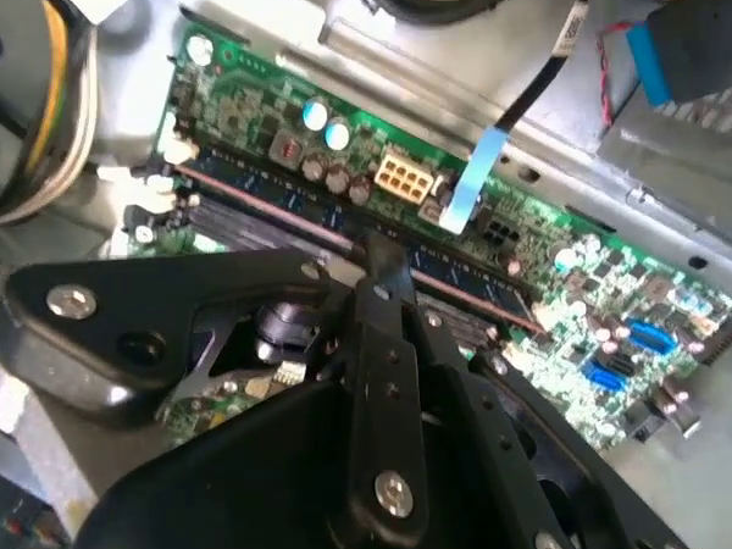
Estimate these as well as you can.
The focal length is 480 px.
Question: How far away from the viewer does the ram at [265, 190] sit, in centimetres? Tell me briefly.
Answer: Measured from the camera, the ram at [265, 190] is 15.8 centimetres away.

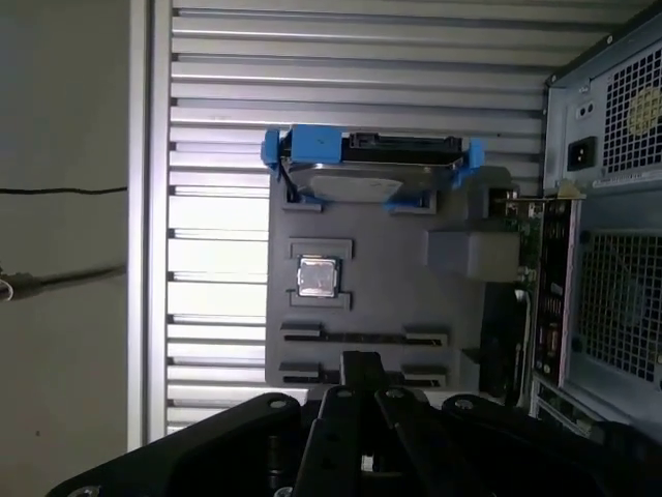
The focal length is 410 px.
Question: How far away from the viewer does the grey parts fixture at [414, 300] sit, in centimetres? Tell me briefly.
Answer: Measured from the camera, the grey parts fixture at [414, 300] is 37.0 centimetres away.

